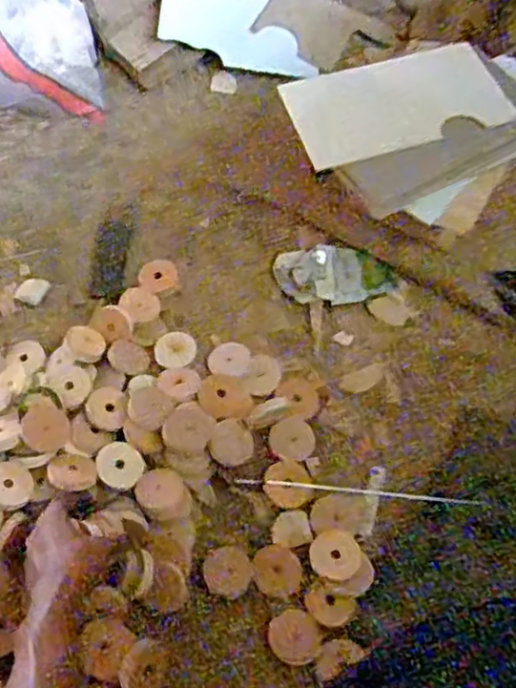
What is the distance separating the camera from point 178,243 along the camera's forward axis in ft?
2.887

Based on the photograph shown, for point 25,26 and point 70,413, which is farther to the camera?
point 25,26

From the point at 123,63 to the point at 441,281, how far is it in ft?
1.844

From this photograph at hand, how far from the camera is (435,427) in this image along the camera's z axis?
79.5cm

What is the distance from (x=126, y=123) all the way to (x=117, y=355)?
0.406 meters

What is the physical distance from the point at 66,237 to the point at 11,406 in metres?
0.297

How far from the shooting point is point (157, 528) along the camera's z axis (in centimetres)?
69.4

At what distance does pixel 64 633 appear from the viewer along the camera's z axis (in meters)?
0.618

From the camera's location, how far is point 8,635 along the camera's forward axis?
0.596m

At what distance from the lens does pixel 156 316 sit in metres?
0.827

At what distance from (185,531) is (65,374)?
0.743 feet

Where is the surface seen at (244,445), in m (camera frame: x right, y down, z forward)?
(-0.018, 0.114, 0.744)

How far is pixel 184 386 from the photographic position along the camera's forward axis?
2.511 ft

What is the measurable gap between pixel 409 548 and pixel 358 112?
49.1cm

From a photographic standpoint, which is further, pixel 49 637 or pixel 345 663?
pixel 345 663

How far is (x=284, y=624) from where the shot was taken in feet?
2.268

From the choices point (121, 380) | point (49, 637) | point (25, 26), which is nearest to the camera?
point (49, 637)

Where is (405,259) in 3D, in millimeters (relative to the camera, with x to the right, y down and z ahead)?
(176, -103, 852)

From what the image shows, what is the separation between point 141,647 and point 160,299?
0.408m

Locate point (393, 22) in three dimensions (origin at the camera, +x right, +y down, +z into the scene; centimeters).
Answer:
(20.2, -49.6, 106.6)

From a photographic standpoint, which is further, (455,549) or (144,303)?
(144,303)

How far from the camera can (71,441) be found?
69.8 cm

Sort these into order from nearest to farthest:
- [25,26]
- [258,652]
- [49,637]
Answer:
[49,637] → [258,652] → [25,26]
